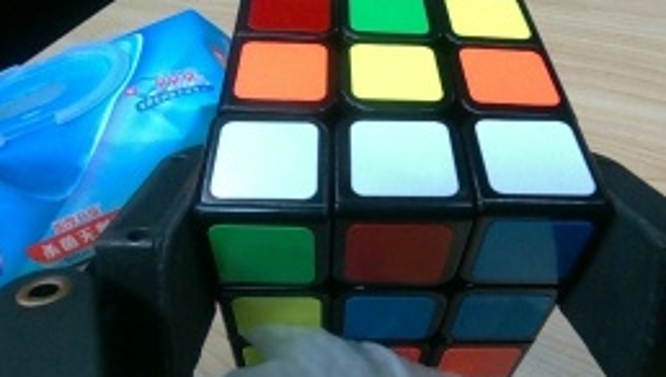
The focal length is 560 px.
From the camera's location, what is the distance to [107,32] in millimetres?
501

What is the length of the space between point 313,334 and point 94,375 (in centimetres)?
4.5

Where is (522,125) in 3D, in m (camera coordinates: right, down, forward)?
(0.029, -0.010, 0.085)

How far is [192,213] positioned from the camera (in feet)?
0.248

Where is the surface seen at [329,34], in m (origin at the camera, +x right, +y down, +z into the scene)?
(-0.001, -0.026, 0.095)

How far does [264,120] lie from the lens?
0.273 feet

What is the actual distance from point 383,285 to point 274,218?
0.022 m

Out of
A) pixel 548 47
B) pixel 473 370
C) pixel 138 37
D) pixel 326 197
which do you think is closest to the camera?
pixel 326 197

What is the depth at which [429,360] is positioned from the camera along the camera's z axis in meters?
0.106

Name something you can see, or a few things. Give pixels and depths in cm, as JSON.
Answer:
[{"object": "cube", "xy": [401, 161], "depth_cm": 8.0}]

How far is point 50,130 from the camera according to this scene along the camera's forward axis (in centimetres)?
27.0

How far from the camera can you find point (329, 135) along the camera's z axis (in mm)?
83

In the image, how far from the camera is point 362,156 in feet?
0.263

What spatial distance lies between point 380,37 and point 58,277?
62 mm

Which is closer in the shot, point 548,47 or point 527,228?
point 527,228

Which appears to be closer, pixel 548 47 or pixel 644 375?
pixel 644 375

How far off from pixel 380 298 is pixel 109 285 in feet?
0.134

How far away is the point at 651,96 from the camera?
29.5cm
